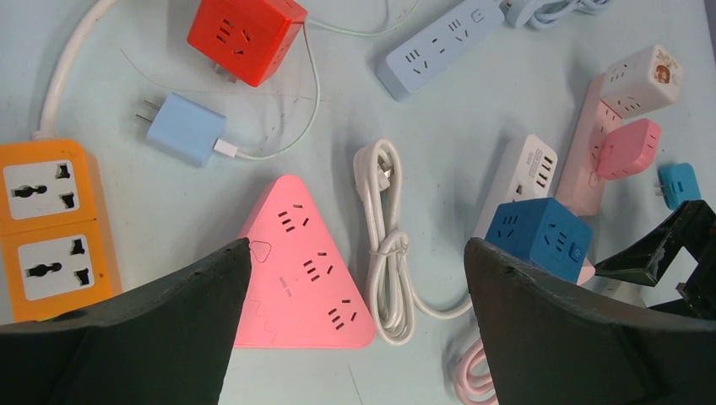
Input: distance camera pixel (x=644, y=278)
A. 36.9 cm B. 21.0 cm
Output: A.
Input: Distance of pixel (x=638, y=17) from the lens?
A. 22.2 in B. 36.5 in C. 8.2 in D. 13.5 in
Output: A.
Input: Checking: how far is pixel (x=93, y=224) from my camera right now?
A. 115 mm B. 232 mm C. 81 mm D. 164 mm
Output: B.
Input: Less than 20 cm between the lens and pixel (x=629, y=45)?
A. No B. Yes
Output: A.
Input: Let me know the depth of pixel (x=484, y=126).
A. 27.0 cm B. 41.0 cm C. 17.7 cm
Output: B.
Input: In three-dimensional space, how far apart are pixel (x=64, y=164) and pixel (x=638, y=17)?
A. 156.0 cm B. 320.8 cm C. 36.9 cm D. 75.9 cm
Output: D.
